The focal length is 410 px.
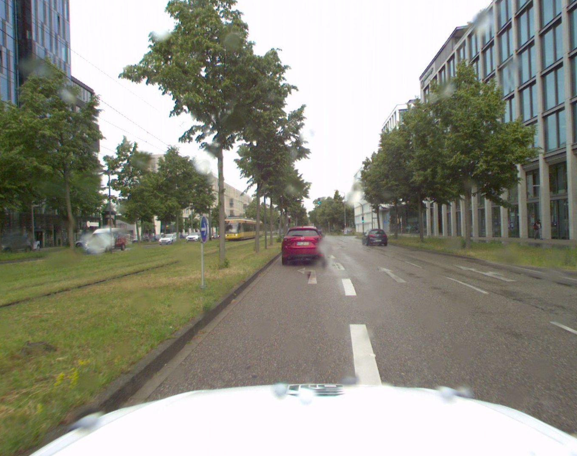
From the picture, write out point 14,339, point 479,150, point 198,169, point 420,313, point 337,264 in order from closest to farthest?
point 14,339
point 420,313
point 337,264
point 479,150
point 198,169

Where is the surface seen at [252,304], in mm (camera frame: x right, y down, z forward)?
(-748, 1576, 8657)

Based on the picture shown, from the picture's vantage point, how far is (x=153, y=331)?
556 cm

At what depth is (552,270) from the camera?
508 inches

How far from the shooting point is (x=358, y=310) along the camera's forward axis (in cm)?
764

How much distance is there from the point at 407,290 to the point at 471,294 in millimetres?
1459

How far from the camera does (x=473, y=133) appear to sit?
21.2m

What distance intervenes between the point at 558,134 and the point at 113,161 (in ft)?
117

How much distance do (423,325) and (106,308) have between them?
18.5 feet

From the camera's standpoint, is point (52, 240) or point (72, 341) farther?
point (52, 240)

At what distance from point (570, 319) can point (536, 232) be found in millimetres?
31586

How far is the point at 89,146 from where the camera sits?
24672 mm

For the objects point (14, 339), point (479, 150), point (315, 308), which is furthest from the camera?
point (479, 150)

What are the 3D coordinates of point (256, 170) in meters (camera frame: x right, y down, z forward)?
(-1.80, -3.32, 24.13)

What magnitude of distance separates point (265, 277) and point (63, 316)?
6881mm

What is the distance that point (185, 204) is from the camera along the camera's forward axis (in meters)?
45.8

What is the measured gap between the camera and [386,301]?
855cm

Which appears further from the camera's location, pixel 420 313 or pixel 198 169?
pixel 198 169

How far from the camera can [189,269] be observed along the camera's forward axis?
15709 millimetres

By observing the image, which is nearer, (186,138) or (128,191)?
(186,138)

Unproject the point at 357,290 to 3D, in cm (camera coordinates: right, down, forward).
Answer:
(172, 152, 1007)

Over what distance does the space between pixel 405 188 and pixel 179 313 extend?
31001mm

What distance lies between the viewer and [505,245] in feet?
82.8
